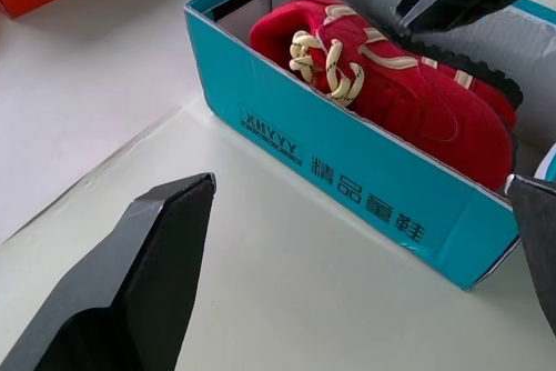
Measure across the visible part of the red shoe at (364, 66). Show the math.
True span ≈ 15.7 cm
Edge pixels: (270, 12), (512, 150)
Span in pixels = √((512 - 270)² + (150 - 12)²) = 279 px
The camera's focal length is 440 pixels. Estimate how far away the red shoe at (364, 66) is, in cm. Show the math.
Depth = focal length × true span / span in pixels = 440 × 15.7 / 279 = 24.8 cm
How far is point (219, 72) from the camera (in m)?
0.27
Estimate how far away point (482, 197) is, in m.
0.19
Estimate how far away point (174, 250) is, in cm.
7.8
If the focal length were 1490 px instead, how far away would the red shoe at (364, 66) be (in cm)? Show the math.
Depth = focal length × true span / span in pixels = 1490 × 15.7 / 279 = 83.8 cm
